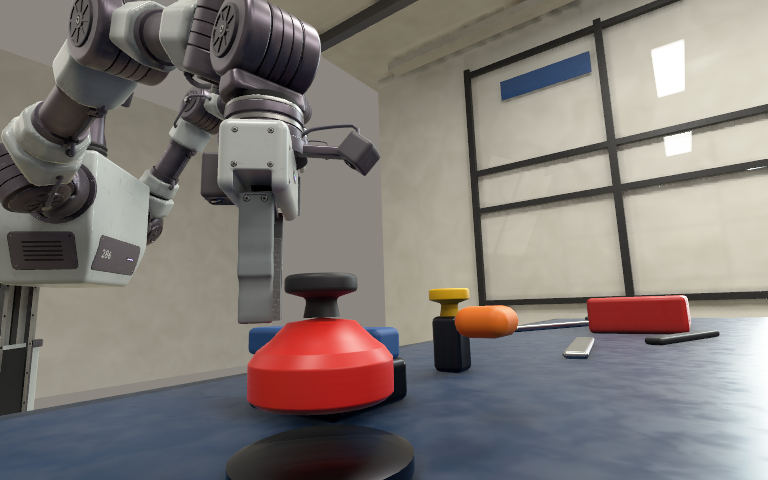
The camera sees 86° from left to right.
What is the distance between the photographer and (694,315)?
355.4cm

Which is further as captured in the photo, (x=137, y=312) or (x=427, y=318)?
(x=137, y=312)

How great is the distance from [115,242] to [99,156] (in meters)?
0.179

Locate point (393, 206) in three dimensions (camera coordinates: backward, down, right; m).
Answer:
(-5.607, -0.453, 0.129)

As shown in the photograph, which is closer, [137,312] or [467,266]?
[467,266]

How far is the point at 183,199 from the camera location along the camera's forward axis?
6681mm

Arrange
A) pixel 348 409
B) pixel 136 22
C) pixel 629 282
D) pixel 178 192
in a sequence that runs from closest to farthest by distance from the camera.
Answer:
pixel 348 409, pixel 136 22, pixel 629 282, pixel 178 192

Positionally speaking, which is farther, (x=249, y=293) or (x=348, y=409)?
(x=249, y=293)

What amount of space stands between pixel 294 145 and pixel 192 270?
7.040m

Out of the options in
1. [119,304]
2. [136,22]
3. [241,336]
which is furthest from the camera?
[241,336]

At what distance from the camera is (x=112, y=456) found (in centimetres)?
33.0

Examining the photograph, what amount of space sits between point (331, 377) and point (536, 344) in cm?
92.4

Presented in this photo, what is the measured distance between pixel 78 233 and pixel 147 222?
256 mm

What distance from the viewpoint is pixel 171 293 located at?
6352mm

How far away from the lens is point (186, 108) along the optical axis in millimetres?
1034

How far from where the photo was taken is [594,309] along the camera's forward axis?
4.276 feet

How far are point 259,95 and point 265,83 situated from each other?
0.026m

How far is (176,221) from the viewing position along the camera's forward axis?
654.6 cm

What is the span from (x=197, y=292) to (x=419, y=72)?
4795 millimetres

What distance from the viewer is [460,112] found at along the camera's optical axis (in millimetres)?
5137

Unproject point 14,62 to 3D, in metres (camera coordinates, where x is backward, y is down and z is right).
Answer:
(-5.145, -2.203, -4.587)

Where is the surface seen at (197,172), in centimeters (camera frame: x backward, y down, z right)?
(-693.0, -112.9, -311.8)

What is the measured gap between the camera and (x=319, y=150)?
32.9cm
